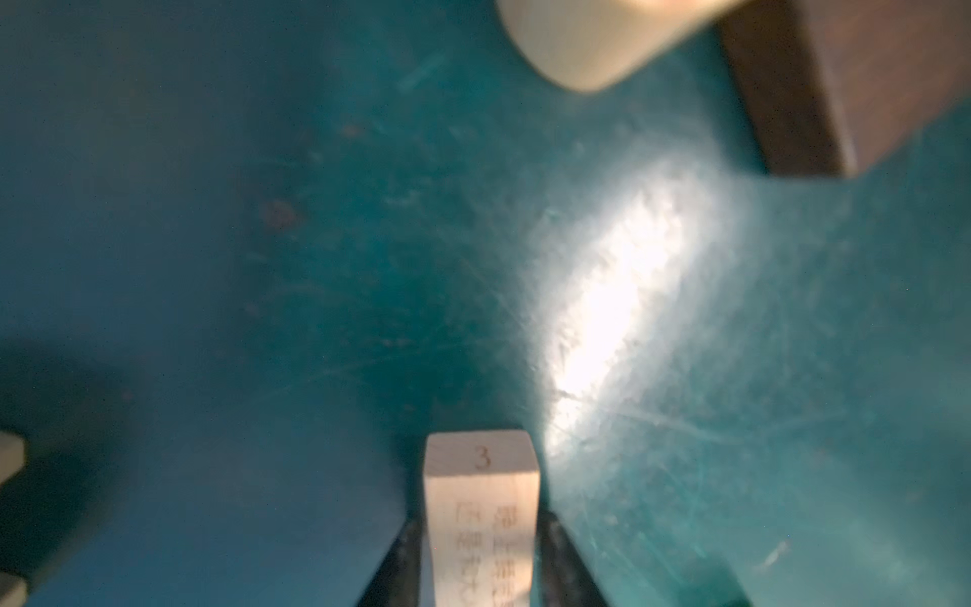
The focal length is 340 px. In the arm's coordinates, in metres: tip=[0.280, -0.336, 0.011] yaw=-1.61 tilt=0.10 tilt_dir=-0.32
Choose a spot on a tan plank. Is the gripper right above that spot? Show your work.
Tan plank: pixel (481, 472)
Spot straight below the gripper: (475, 532)
Error right in the picture ≈ 0.001 m
Error up in the picture ≈ 0.029 m
Picture right, in the arm's axes = (cos(yaw), sin(yaw)) = (cos(-1.61), sin(-1.61)) = (-0.039, -0.999)
Picture up, in the arm's axes = (-sin(yaw), cos(yaw)) = (0.999, -0.039)
Move = error right · picture right + error up · picture up = 0.001 · (-0.039, -0.999) + 0.029 · (0.999, -0.039) = (0.029, -0.002) m
New position = tip + move = (0.280, -0.336) + (0.029, -0.002) = (0.309, -0.338) m
Distance to move = √(0.029² + (-0.002)²) = 0.029 m
Lined up (within 0.02 m)? 0.029 ≥ 0.02, so no
